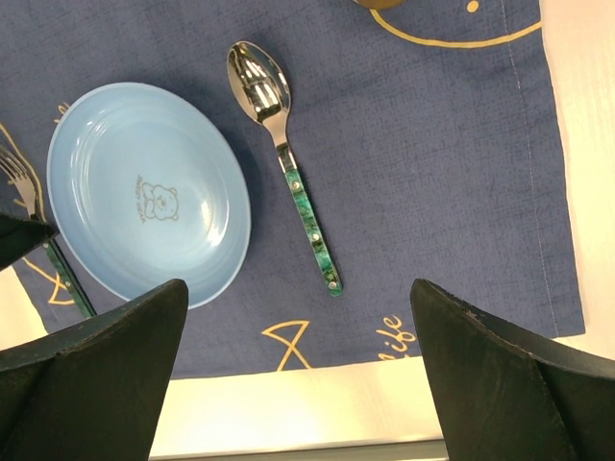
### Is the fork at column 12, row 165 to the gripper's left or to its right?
Left.

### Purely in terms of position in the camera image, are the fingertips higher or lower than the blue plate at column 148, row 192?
Lower.

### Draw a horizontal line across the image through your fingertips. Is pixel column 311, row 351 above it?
No.

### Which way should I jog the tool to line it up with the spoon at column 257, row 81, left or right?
Left.

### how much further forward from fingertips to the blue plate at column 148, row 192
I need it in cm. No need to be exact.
17 cm.

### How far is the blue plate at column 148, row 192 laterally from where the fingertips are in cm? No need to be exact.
14 cm left.

